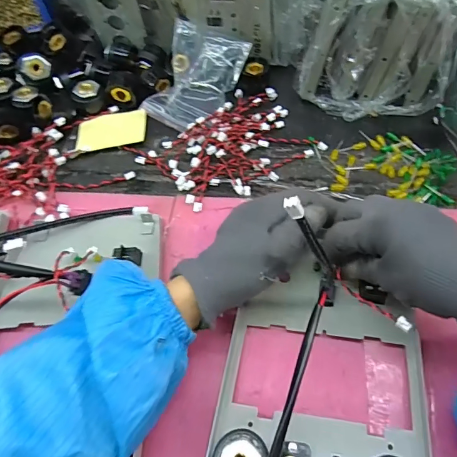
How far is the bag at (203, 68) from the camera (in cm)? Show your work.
Endpoints: (215, 32), (175, 129)
Real size ≈ 13.1 cm
Apparent size = √((215 - 175)² + (129 - 32)²) = 105 px
Focal length ≈ 390 px
Depth = focal length × real size / apparent size = 390 × 13.1 / 105 = 48.7 cm
